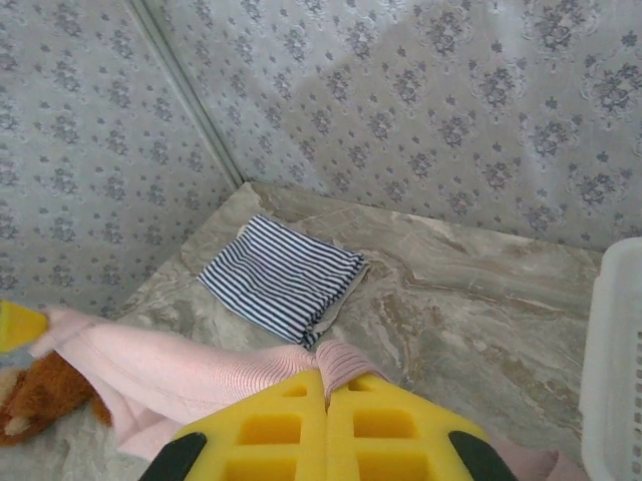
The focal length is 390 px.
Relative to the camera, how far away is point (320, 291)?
1.892ft

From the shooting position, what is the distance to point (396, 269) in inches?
23.83

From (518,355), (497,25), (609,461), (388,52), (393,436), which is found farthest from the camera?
(388,52)

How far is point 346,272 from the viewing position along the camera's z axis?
1.942ft

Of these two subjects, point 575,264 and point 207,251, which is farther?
point 207,251

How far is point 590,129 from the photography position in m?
0.42

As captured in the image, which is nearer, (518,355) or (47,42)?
(518,355)

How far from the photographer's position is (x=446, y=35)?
44.2 centimetres

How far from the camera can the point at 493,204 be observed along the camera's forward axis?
576 mm

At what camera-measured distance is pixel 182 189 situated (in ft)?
2.82

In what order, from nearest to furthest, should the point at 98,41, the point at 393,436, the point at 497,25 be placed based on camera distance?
the point at 393,436, the point at 497,25, the point at 98,41

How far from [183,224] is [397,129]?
21.13 inches

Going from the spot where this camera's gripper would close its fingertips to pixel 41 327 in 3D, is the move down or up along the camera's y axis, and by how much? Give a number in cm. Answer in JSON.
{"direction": "down", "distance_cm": 2.9}

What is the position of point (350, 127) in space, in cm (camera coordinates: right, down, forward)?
(4.6, -18.4, 63.4)

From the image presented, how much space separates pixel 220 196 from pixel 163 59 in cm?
31.9

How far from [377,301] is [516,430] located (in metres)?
0.24

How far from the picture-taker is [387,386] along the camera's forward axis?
8.0 centimetres

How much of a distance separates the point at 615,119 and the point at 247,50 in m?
0.53

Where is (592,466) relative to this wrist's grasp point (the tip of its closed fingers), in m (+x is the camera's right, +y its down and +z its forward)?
(0.198, 0.131, 0.192)

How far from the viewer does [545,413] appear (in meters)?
0.41

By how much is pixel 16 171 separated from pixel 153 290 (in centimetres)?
29.4

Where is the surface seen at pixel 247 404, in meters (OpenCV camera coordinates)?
(-0.014, 0.031, 0.074)

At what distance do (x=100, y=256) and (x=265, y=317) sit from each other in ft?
1.29

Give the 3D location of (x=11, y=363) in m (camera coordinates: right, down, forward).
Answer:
(-0.542, 0.213, 0.676)

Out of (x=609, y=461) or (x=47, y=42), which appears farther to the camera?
(x=47, y=42)

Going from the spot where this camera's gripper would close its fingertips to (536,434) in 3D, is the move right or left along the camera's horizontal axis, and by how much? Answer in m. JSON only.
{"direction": "right", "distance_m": 0.219}

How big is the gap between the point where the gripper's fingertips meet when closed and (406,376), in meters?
0.42
